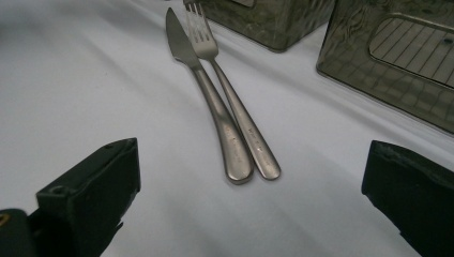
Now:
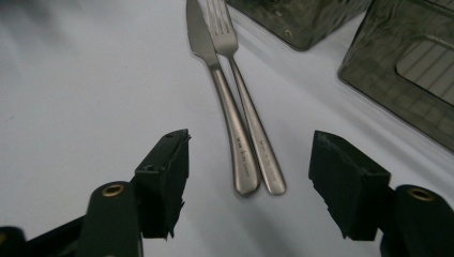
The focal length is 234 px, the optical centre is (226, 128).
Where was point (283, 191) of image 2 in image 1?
[277, 175]
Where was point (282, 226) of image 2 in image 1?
[281, 210]
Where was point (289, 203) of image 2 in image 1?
[286, 187]
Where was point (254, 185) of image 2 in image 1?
[247, 172]
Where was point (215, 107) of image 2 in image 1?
[200, 103]
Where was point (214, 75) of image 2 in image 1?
[197, 74]
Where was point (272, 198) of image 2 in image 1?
[267, 184]
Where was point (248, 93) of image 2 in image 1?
[233, 89]
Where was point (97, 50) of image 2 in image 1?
[75, 61]
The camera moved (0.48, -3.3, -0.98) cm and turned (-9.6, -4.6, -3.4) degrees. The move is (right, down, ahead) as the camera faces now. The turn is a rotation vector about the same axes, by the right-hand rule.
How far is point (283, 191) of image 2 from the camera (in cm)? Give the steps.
In image 1: (277, 175)
Lens distortion: small
With the camera's turn undone = (277, 175) rotated by (9.6, 4.6, 3.4) degrees = (294, 139)
Shift in y = 139 − 191 = -52 px
Pixels from centre = 139 − 128 = 11 px
Depth = (focal length × move down − pixels from centre × move ahead) / shift = (234 × (-3.3) − 11 × (-0.98)) / (-52) = (-772.2 − (-10.78)) / (-52) = -761.42 / (-52) = 14.6 cm
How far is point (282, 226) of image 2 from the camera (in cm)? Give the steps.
In image 1: (281, 210)
Lens distortion: small
With the camera's turn undone = (281, 210) rotated by (9.6, 4.6, 3.4) degrees = (295, 173)
Shift in y = 173 − 226 = -53 px
Pixels from centre = 173 − 128 = 45 px
Depth = (focal length × move down − pixels from centre × move ahead) / shift = (234 × (-3.3) − 45 × (-0.98)) / (-53) = (-772.2 − (-44.1)) / (-53) = -728.1 / (-53) = 13.7 cm
